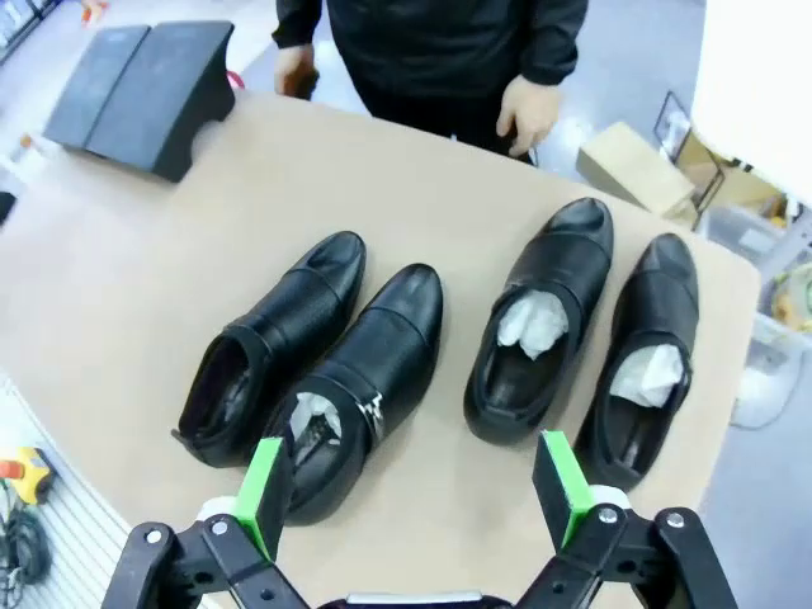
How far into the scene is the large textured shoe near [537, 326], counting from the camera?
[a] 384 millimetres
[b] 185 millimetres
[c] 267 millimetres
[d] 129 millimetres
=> a
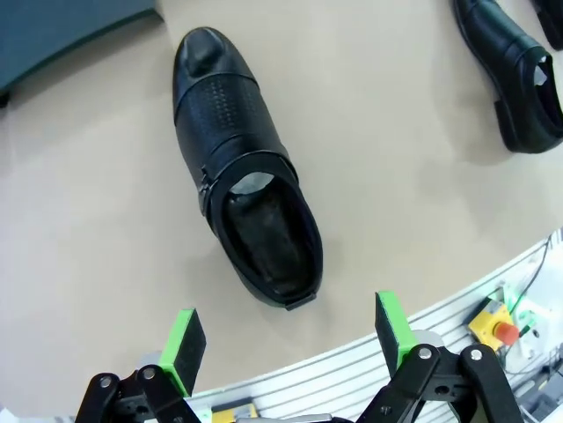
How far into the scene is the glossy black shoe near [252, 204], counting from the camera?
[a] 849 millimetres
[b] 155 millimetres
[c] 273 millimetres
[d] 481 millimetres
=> c
